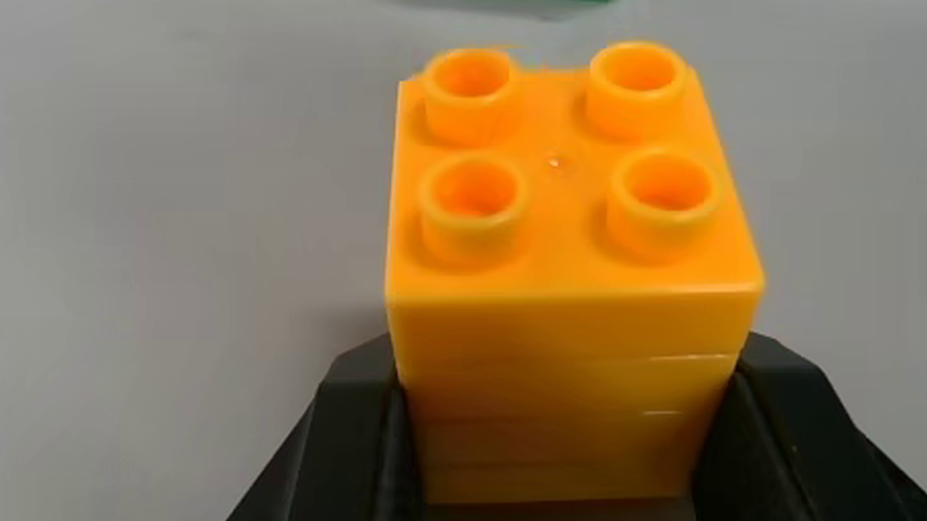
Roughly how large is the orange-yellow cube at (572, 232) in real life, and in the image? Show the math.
Actual size ≈ 4.8 cm
Opposite edges: (566, 70), (583, 499)
Apparent size = sqrt((583 - 566)^2 + (499 - 70)^2) = 429 px
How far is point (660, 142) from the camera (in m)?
0.083
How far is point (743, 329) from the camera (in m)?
0.074
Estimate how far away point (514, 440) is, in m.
0.087
